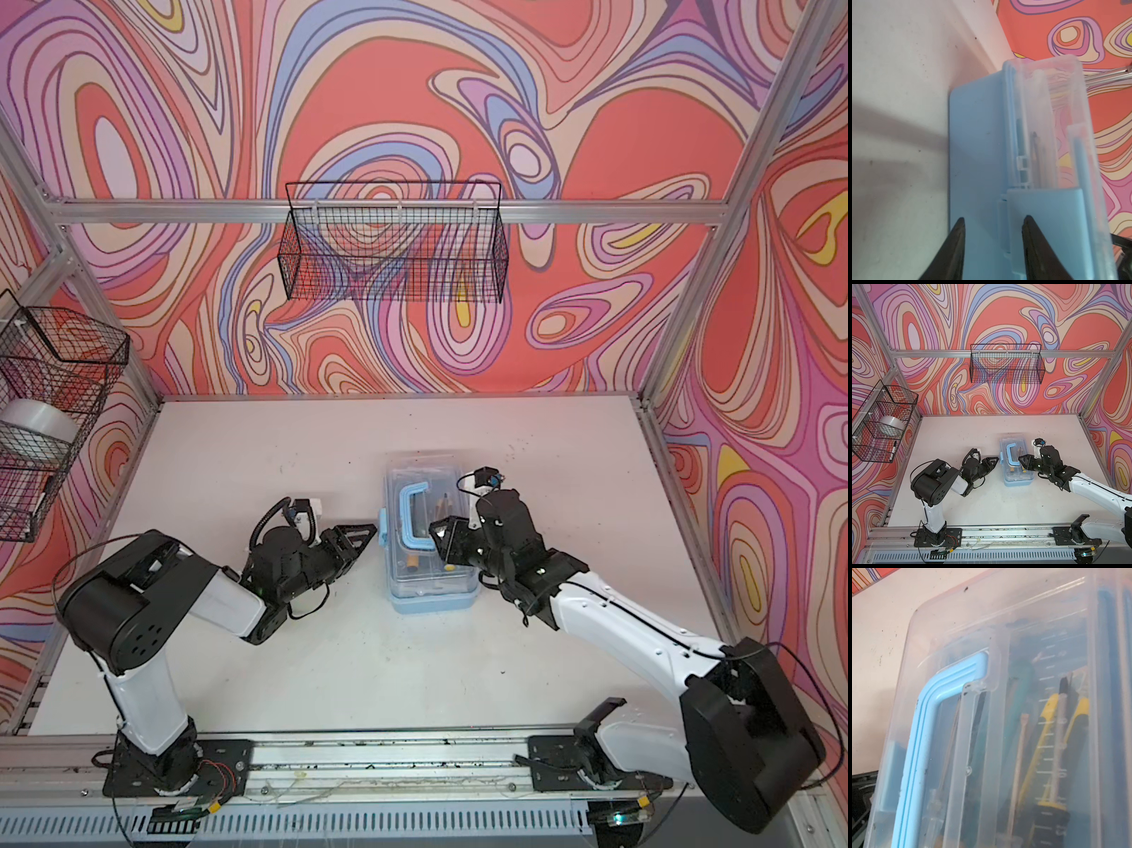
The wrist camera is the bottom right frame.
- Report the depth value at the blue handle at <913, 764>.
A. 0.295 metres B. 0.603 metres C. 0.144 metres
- C.
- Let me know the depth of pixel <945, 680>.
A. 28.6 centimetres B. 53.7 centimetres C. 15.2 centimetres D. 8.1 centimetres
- C.
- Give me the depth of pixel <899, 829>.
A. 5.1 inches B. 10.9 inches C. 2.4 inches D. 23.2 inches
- A.
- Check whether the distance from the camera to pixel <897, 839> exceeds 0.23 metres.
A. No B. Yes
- A.
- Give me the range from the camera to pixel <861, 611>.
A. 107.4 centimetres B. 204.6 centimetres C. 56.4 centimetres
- C.
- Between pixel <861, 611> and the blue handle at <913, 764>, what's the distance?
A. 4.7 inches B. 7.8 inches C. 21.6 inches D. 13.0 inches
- C.
